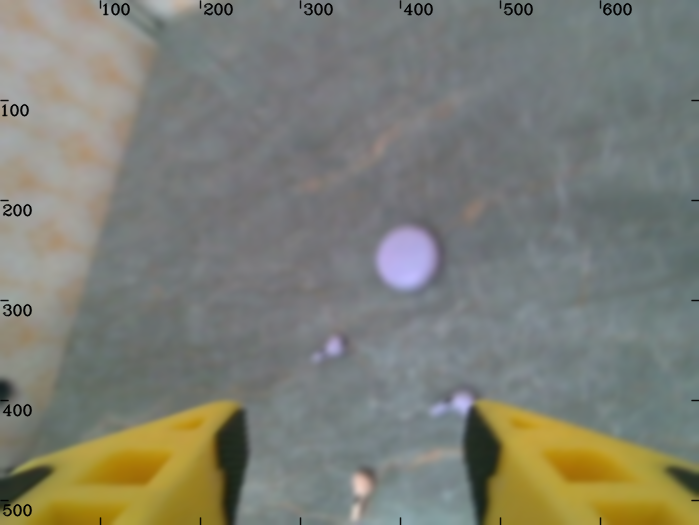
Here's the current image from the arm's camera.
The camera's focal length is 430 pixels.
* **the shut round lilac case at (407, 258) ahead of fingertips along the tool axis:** 0.22 meters
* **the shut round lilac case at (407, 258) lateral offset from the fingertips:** Right by 0.04 meters
